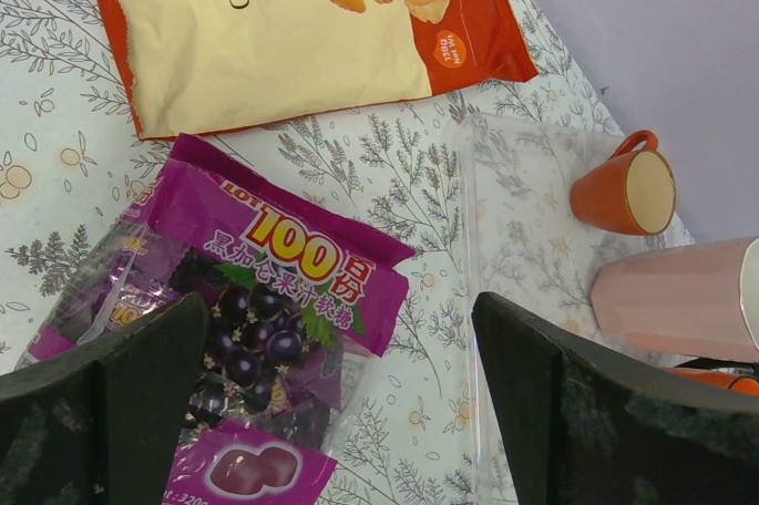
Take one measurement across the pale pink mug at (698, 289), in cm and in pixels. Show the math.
True span ≈ 7.6 cm
Edge pixels: (698, 244), (698, 356)
Apparent span = 356 - 244 = 112 px
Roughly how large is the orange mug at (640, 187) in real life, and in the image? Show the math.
True span ≈ 6.9 cm
Edge pixels: (595, 227), (667, 164)
Apparent span = sqrt((667 - 595)^2 + (227 - 164)^2) = 96 px
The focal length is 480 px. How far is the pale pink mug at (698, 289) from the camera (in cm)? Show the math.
Depth = focal length * true span / apparent span = 480 * 7.6 / 112 = 32.6 cm
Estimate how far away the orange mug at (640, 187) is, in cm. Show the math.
Depth = focal length * true span / apparent span = 480 * 6.9 / 96 = 34.5 cm
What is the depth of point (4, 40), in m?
0.225
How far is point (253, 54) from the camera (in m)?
0.268
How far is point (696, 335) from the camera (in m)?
0.314
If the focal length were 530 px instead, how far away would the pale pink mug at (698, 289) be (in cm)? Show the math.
Depth = focal length * true span / apparent span = 530 * 7.6 / 112 = 36.0 cm
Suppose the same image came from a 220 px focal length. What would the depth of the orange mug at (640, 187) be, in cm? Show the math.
Depth = focal length * true span / apparent span = 220 * 6.9 / 96 = 15.8 cm
